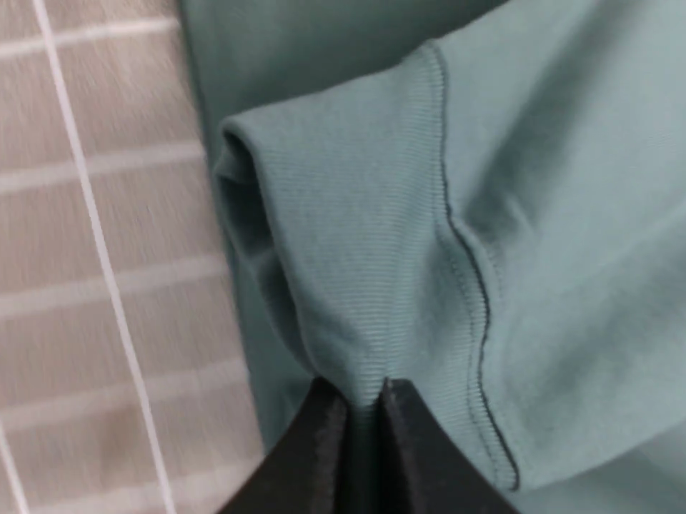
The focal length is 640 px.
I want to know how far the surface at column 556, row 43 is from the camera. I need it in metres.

0.160

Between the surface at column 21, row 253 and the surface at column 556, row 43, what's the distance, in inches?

6.6

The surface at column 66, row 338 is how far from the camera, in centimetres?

21.2

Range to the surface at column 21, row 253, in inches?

8.1

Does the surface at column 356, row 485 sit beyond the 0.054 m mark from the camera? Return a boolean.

true

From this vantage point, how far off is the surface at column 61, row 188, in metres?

0.204

